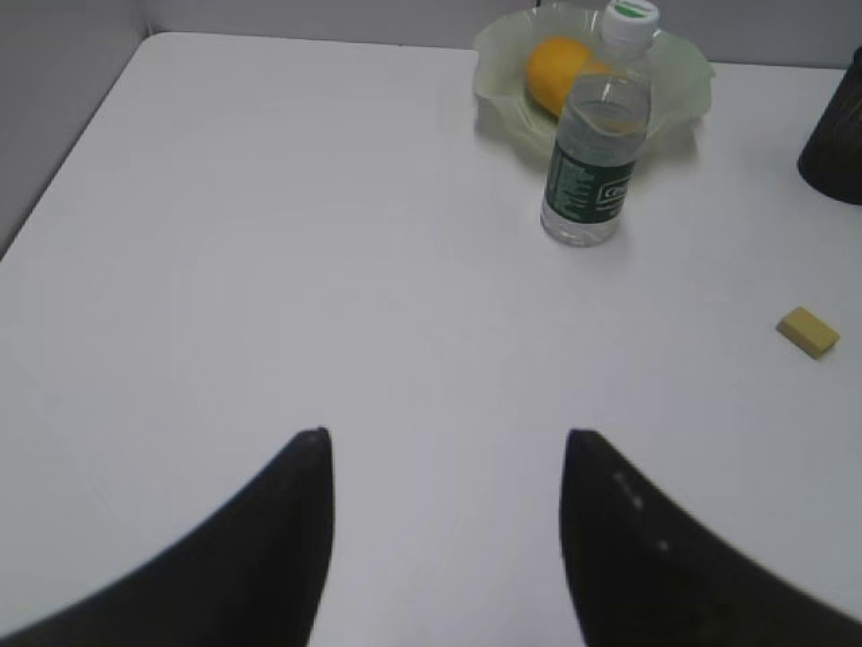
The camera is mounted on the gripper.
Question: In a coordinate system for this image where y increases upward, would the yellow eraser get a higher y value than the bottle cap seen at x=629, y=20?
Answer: No

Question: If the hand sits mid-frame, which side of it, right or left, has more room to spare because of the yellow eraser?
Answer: Left

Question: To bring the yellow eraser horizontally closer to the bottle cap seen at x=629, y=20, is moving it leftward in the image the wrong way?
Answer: No

